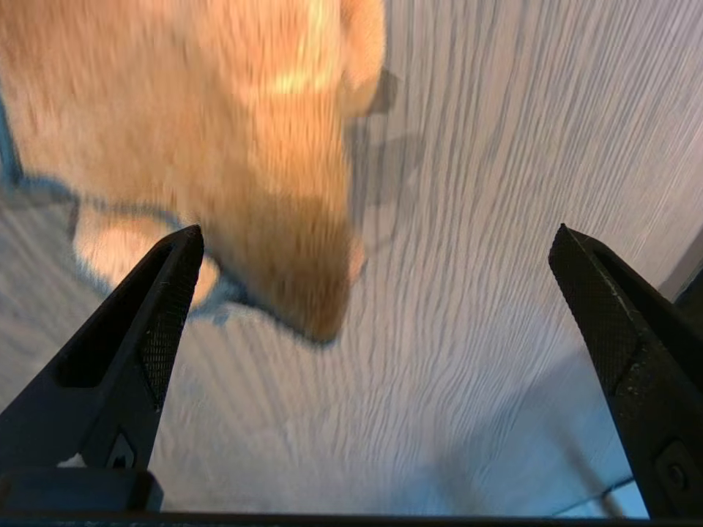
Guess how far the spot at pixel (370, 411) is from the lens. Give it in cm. 36.7
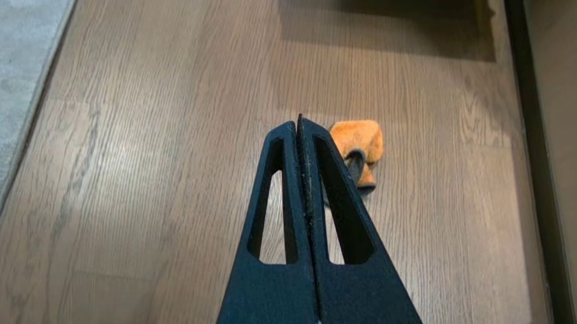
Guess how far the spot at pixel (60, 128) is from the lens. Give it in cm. 71.2
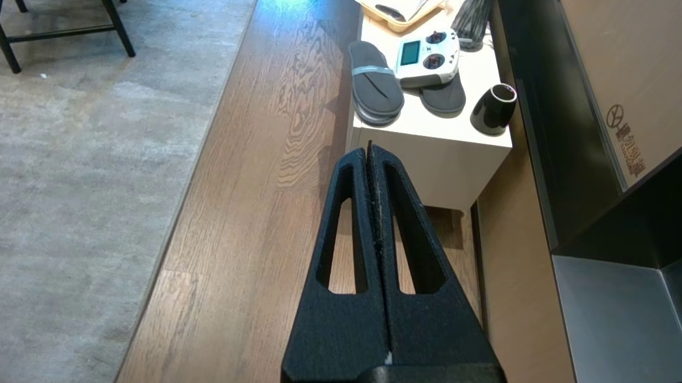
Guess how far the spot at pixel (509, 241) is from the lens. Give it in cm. 107.1
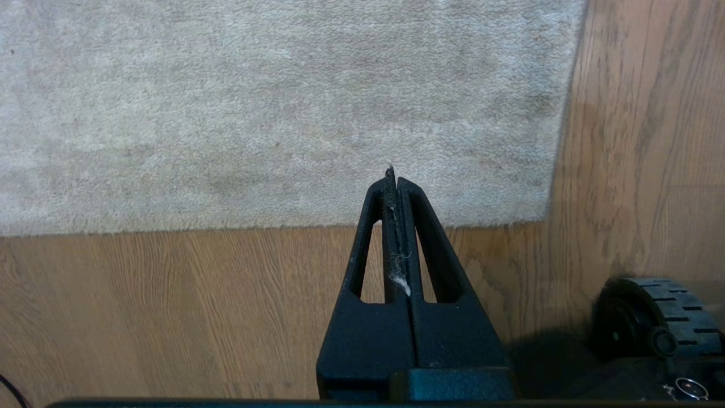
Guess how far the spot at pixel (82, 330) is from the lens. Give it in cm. 59.8
